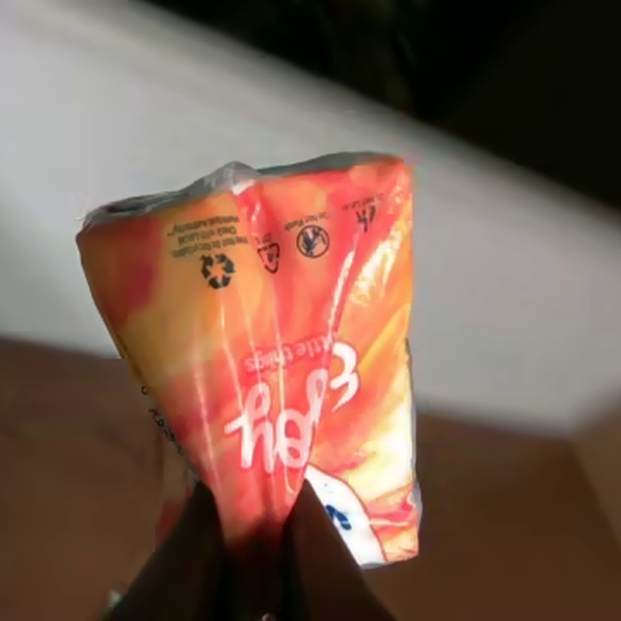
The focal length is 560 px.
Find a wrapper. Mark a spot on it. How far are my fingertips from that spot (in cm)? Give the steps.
Where the fingertips would meet: at (236, 509), depth ≈ 9.5 cm
Wrapper: at (247, 268), depth ≈ 7.7 cm
Ahead = object depth − fingertip depth = 7.7 − 9.5 = -1.8 cm
Right of the fingertips ≈ 0.2 cm
Down from the fingertips ≈ -4.0 cm
Straight-line distance = √(ahead² + right² + down²) = √((-1.8)² + 0.2² + (-4.0)²) = 4.4 cm
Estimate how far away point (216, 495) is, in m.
0.077
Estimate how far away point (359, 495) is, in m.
0.100
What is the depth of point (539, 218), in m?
0.588
